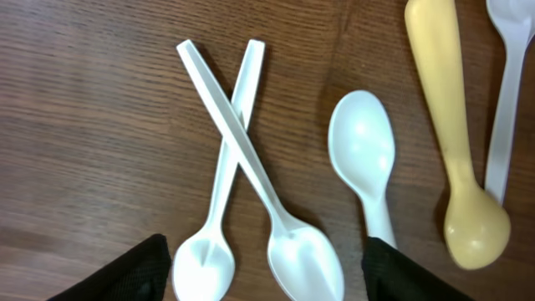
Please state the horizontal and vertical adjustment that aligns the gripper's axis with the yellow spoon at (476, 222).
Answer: right 116 mm, down 26 mm
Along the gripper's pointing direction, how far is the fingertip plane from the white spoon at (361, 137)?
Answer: 56 mm
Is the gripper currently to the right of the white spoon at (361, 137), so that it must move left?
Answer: no
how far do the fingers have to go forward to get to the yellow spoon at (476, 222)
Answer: 46 mm
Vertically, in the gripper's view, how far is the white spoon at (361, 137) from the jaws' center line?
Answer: up 20 mm
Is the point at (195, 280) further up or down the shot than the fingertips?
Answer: down
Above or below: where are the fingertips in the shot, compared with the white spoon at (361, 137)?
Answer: below
